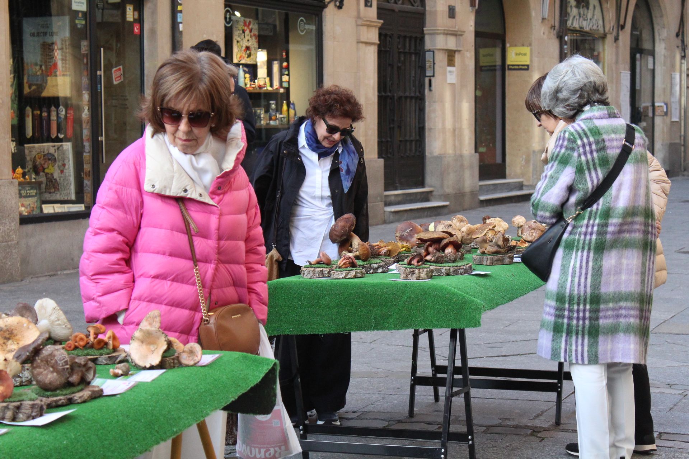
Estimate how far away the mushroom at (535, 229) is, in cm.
521.1
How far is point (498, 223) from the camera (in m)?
5.184
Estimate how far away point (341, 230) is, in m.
4.680
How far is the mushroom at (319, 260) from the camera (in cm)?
439.5
